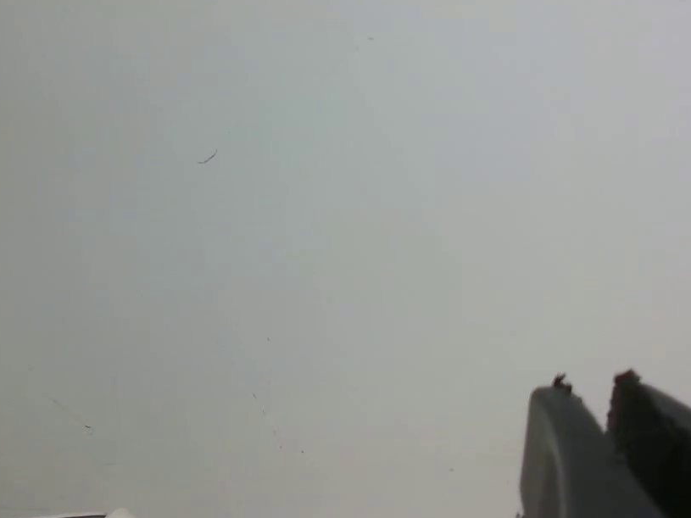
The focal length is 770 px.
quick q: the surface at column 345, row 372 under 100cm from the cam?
yes
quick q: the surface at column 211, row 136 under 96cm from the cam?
yes
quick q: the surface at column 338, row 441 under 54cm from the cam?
yes
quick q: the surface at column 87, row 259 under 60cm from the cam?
yes
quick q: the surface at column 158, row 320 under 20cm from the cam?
no
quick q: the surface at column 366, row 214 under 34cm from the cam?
no
